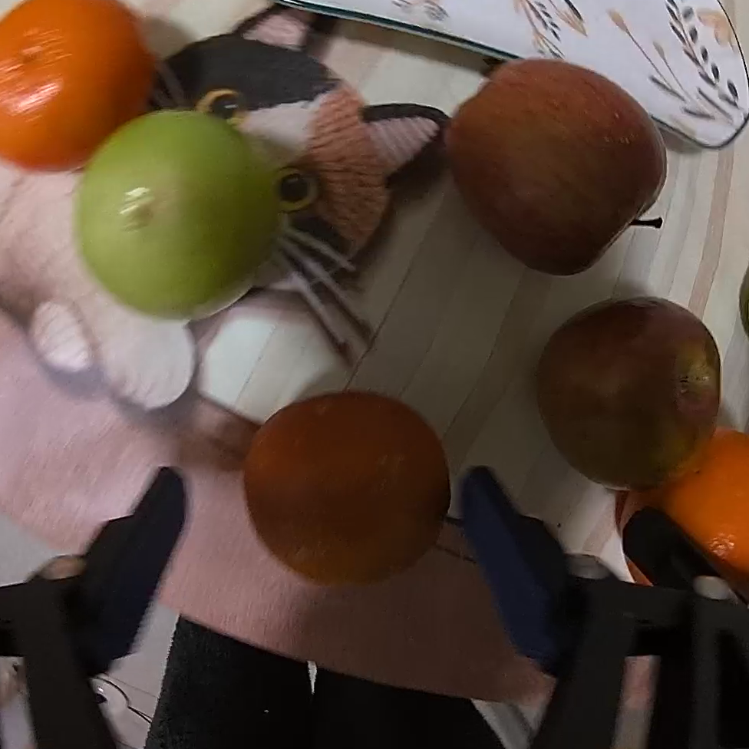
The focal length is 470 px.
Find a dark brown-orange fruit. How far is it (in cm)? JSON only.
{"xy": [345, 475], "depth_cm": 10.3}
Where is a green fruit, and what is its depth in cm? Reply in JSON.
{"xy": [174, 208], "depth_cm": 9.1}
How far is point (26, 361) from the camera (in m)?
0.14
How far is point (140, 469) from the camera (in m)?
0.15
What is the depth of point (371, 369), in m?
0.15
